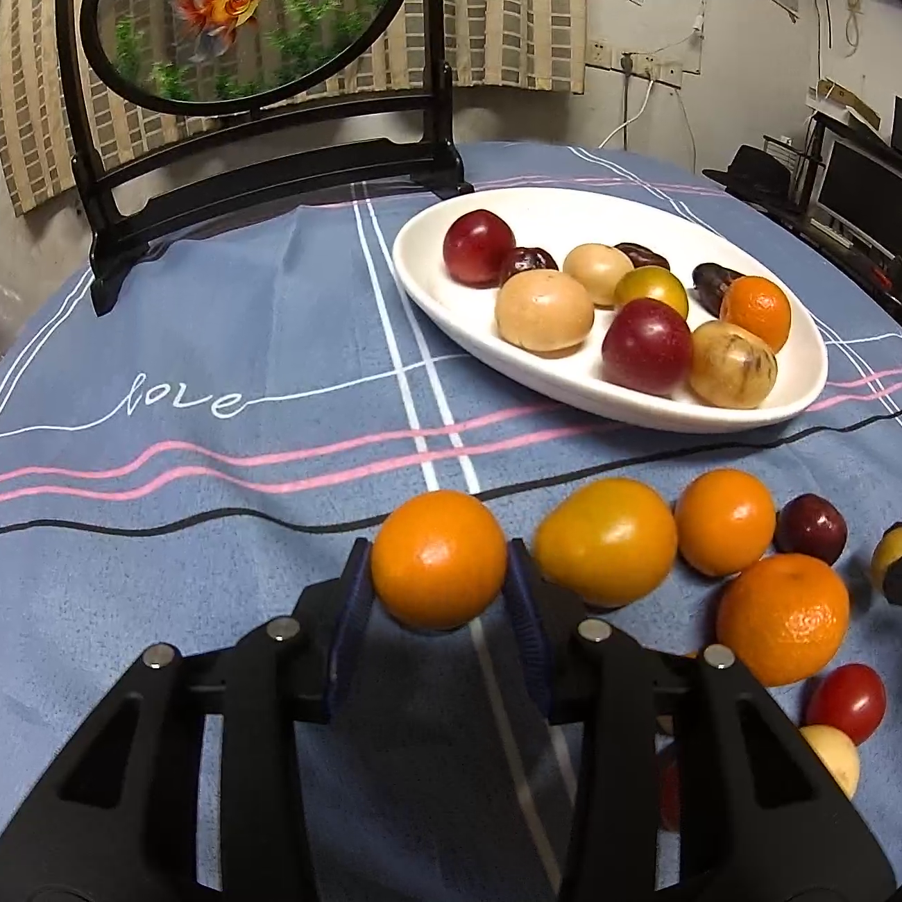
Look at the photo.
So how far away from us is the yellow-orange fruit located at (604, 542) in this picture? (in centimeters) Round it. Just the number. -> 10
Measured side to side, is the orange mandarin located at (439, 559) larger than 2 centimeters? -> Yes
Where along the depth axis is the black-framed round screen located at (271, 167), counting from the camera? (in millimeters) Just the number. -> 315
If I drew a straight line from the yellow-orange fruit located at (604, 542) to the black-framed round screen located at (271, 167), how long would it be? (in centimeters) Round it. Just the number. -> 40
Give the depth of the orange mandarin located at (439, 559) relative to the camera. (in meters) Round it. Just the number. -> 0.10
